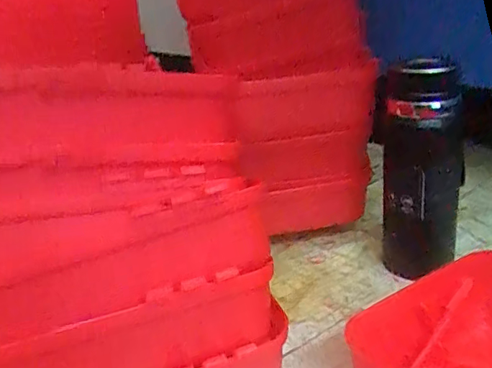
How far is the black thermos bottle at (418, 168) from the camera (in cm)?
56.1
